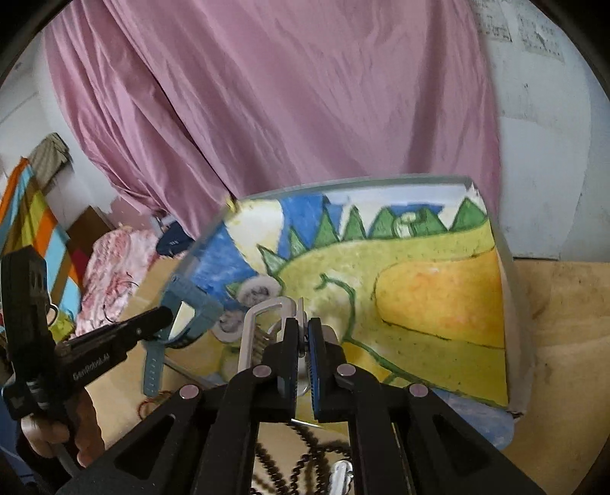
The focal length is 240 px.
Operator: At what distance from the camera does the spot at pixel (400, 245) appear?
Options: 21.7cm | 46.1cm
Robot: 21.7cm
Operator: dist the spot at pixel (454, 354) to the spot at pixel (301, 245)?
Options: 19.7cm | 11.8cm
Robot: 19.7cm
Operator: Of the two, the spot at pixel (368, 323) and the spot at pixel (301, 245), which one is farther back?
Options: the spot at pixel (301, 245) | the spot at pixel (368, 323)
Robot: the spot at pixel (301, 245)
